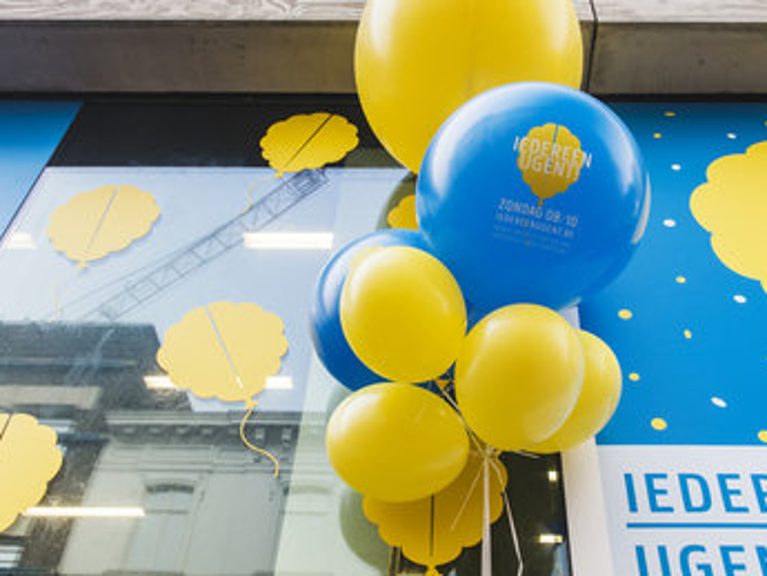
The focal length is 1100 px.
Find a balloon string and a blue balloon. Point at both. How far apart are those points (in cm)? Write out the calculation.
Balloon string: at (485, 541), depth ≈ 252.7 cm
Blue balloon: at (532, 196), depth ≈ 234.4 cm
Gap across the image ≈ 79.5 cm
Depth gap = 252.7 - 234.4 = 18.3 cm
Straight-line distance = √(gap across the image² + depth gap²) = √(79.5² + 18.3²) = 81.6 cm
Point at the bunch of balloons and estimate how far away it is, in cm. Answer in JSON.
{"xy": [476, 227], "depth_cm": 238.8}
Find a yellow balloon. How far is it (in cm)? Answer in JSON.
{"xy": [459, 34], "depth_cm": 274.8}
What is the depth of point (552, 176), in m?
2.334
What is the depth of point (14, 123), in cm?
368.3
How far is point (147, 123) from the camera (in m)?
3.684
